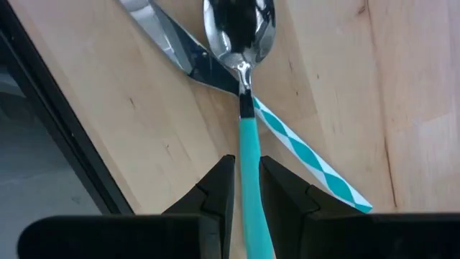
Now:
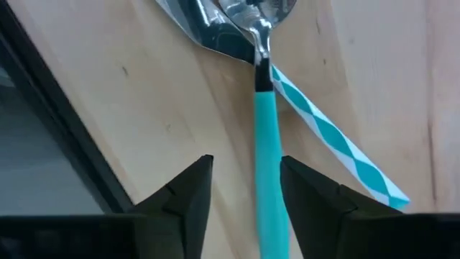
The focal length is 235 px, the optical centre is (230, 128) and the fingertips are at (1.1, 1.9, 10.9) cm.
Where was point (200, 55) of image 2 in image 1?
[194, 88]
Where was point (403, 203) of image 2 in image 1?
[367, 209]
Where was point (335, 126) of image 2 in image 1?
[307, 145]
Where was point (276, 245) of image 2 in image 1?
[261, 249]
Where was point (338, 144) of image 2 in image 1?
[310, 160]
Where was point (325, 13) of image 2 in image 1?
[295, 56]
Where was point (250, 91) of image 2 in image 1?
[235, 116]
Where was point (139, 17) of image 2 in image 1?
[144, 59]
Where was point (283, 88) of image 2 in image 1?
[263, 115]
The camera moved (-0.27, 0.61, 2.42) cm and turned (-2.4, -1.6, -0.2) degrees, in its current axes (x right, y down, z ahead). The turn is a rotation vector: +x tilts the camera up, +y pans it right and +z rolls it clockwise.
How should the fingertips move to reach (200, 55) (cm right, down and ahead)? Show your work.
Match in image 1: (194, 88)
Lens distortion: small
Without the rotation = (194, 88) rotated by (2.4, 1.6, 0.2) degrees = (201, 78)
Disparity in y = 78 - 55 = 23 px
Pixels from centre = 78 - 128 = -50 px
Depth = (focal length * move down - pixels from centre * move ahead) / disparity = (235 * 0.61 - (-50) * 2.42) / 23 = (143.35 - (-121)) / 23 = 264.35 / 23 = 11.5 cm
Right of the camera = (x - centre x) * depth / focal length = (200 - 230) * 11.5 / 235 = -1.5 cm
Down from the camera = (y - centre y) * depth / focal length = (55 - 128) * 11.5 / 235 = -3.6 cm
Offset = (right, down, depth) - fingertips = (-1.5, -3.6, 11.5) - (1.1, 1.9, 10.9) = (-2.6, -5.5, 0.6) cm
Would closing now pinch that exact spot? no
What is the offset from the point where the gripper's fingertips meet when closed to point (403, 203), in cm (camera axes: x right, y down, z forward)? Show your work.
Match in image 1: (367, 209)
Lens distortion: small
Without the rotation = (367, 209) rotated by (2.4, 1.6, 0.2) degrees = (374, 200)
Disparity in x = 374 - 403 = -29 px
Pixels from centre = 374 - 230 = 144 px
Depth = (focal length * move right - pixels from centre * move ahead) / disparity = (235 * (-0.27) - 144 * 2.42) / (-29) = (-63.45 - 348.48) / (-29) = -411.93 / (-29) = 14.2 cm
Right of the camera ≈ 10.6 cm
Down from the camera ≈ 4.6 cm
Offset = (right, down, depth) - fingertips = (10.6, 4.6, 14.2) - (1.1, 1.9, 10.9) = (9.5, 2.7, 3.3) cm
Would closing now pinch that exact spot? no
